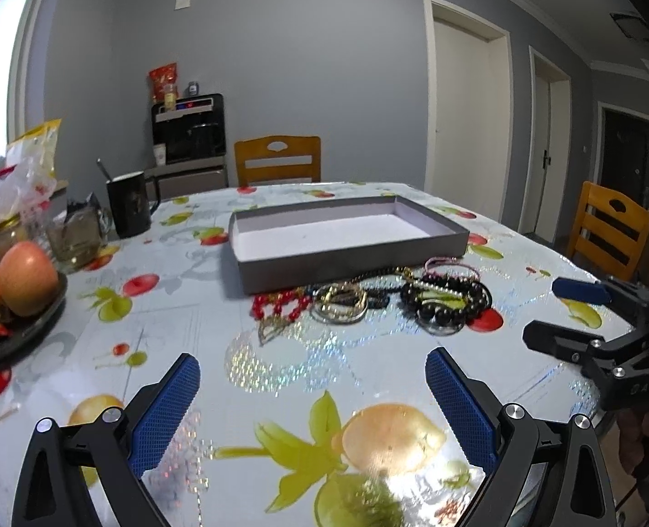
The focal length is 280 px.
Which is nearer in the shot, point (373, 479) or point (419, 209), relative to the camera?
point (373, 479)

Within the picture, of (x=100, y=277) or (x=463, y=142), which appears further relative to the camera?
(x=463, y=142)

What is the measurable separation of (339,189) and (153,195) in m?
0.862

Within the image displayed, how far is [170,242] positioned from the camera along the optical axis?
41.0 cm

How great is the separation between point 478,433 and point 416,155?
1.890 meters

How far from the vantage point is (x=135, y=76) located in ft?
3.364

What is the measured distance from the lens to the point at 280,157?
4.359 feet

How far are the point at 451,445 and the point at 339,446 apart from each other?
0.216 feet

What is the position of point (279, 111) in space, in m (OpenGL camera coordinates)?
(-0.237, 0.832, -1.365)

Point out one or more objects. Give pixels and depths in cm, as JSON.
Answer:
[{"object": "bench", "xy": [176, 331], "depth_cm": 21.8}, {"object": "grey tray", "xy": [350, 266], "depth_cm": 29.4}]

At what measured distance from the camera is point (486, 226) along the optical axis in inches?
18.81

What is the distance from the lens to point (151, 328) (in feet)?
0.714

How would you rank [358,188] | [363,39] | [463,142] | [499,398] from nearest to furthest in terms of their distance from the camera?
[499,398] < [358,188] < [363,39] < [463,142]

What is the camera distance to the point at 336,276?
0.967 feet

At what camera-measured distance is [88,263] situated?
0.347 metres

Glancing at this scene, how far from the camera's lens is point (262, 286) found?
271mm

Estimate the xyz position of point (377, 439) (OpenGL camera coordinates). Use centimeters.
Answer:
(3.1, -9.9, -13.5)

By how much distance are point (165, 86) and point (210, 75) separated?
0.246 meters
